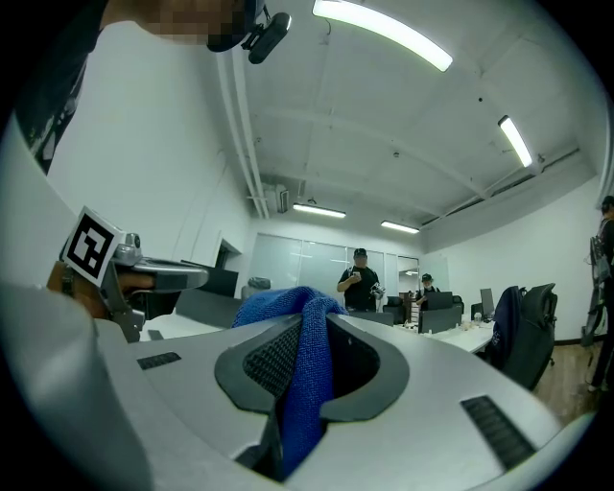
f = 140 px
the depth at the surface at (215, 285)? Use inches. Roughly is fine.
About 42 inches from the camera.

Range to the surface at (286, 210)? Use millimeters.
It's roughly 3566 millimeters from the lens.

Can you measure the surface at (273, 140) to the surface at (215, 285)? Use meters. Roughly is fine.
I'd say 2.42 meters.

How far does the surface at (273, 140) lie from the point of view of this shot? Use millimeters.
Looks like 2154 millimeters.

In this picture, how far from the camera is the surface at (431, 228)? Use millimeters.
Approximately 3892 millimeters.

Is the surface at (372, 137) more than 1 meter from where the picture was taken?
Yes

